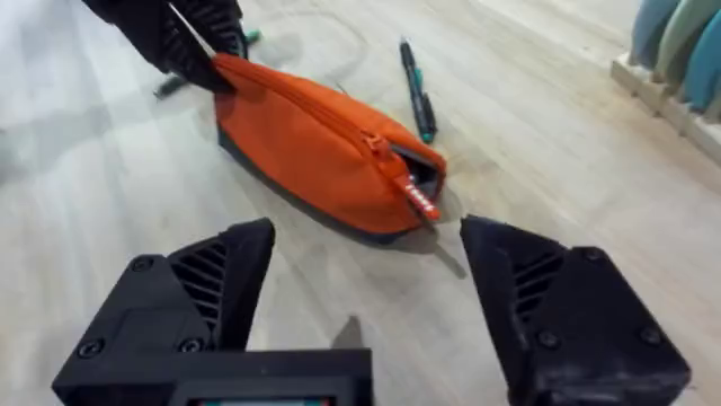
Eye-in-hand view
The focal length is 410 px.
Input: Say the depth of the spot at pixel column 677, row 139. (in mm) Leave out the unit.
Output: 305
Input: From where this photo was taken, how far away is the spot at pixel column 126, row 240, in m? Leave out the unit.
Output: 0.374
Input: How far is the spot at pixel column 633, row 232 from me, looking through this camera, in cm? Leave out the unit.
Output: 27.4
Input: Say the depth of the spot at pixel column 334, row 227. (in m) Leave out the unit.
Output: 0.331
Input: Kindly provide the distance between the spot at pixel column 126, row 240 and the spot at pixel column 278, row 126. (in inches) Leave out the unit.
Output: 7.5
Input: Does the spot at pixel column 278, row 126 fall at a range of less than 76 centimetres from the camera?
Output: Yes.
